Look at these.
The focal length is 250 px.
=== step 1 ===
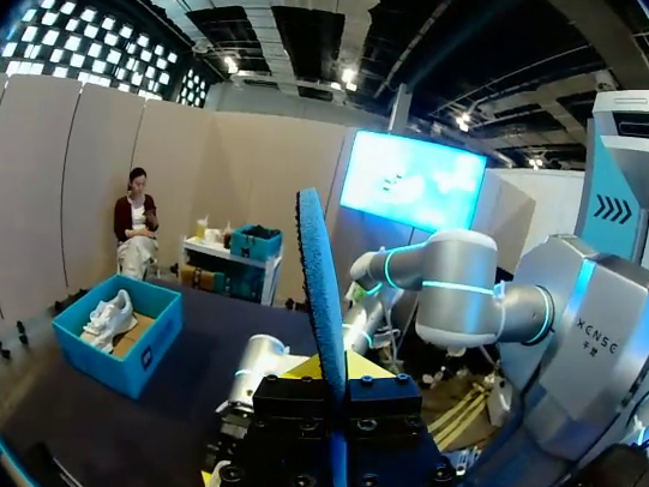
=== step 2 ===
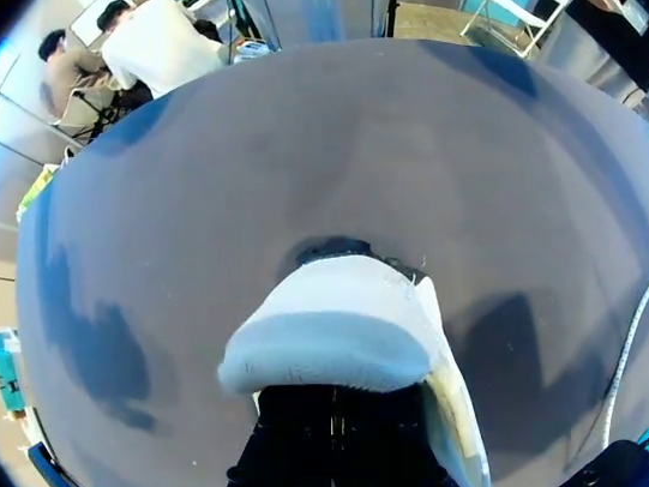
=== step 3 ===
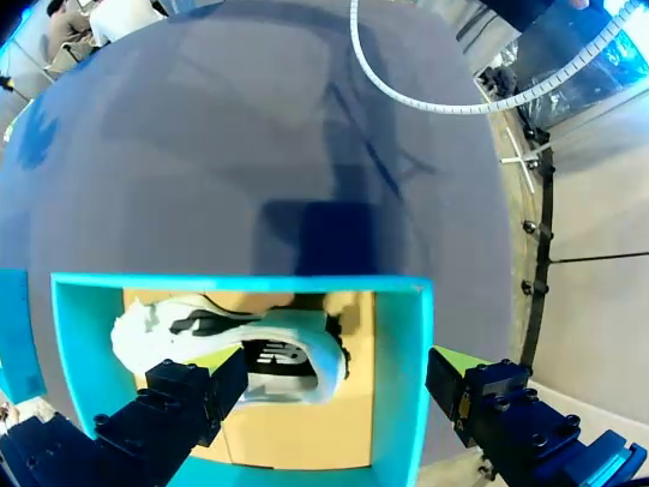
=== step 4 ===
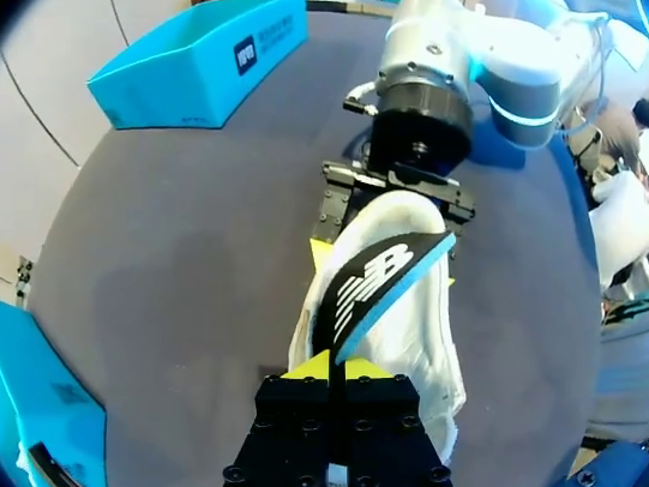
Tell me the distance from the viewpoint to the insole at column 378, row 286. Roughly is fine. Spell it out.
Ten centimetres

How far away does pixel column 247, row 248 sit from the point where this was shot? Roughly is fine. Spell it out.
Twenty-five centimetres

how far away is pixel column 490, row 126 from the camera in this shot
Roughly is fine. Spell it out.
Thirty-three centimetres

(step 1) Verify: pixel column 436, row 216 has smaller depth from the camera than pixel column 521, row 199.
Yes

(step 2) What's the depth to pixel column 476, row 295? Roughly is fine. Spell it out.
Fifteen centimetres

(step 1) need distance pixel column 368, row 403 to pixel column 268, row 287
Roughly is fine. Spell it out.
One hundred eighty-eight centimetres

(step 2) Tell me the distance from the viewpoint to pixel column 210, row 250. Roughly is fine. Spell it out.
Eighteen centimetres

